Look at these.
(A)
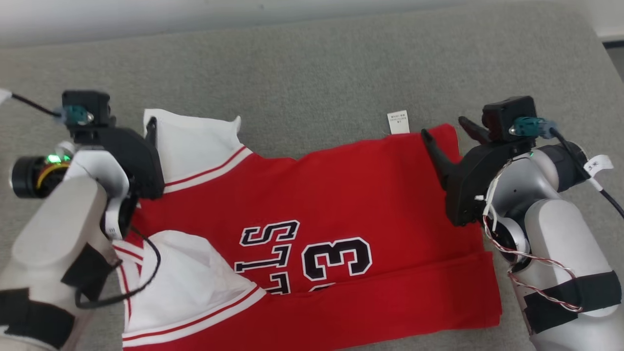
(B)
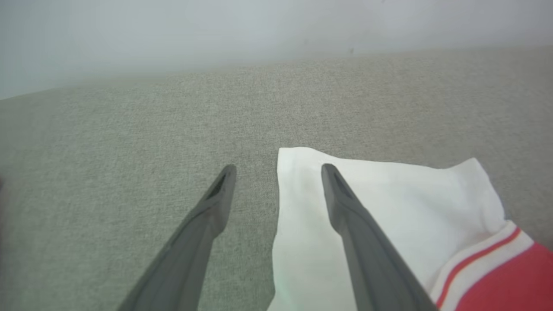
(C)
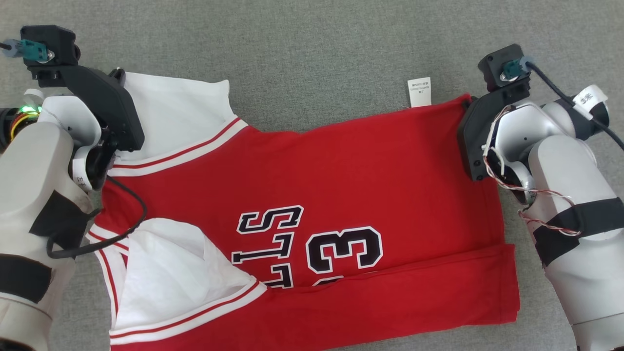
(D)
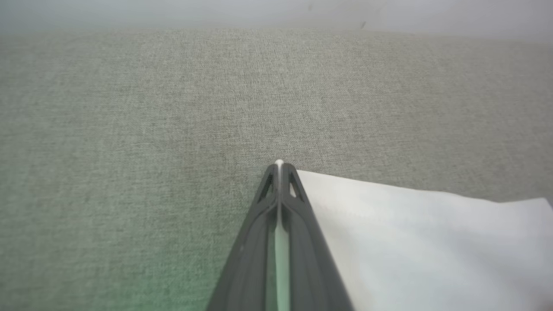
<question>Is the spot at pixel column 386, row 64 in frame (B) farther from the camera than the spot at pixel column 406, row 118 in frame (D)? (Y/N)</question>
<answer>Y</answer>
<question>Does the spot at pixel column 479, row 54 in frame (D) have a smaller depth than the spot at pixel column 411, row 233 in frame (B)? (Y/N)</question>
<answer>N</answer>
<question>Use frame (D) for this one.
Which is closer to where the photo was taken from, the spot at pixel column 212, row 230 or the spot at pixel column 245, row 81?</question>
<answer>The spot at pixel column 212, row 230</answer>
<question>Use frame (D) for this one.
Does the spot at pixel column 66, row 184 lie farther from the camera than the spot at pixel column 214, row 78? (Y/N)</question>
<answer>N</answer>
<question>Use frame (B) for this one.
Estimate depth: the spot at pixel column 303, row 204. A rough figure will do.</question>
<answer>About 14 cm</answer>
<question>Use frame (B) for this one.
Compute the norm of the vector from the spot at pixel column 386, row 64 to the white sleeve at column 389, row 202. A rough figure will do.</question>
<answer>About 16 cm</answer>
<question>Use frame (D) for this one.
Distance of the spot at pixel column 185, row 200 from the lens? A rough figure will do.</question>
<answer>About 9 cm</answer>
